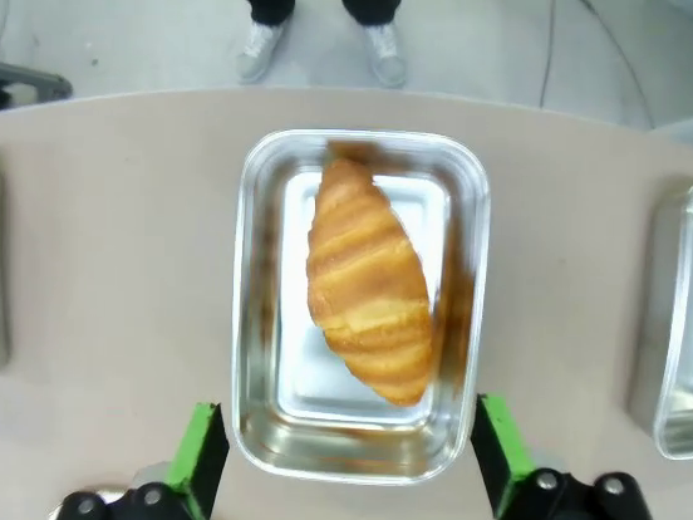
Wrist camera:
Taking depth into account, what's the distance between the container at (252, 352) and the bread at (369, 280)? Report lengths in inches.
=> Approximately 3.1 inches.
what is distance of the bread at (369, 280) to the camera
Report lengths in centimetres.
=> 23.4 centimetres from the camera.
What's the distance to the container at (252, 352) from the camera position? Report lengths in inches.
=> The container at (252, 352) sits about 9.7 inches away.
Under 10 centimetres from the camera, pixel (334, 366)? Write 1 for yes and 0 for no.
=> 0
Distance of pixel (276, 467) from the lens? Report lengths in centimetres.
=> Pixel (276, 467) sits about 23.1 centimetres away.
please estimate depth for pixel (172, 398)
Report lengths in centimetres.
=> That's 29.0 centimetres.
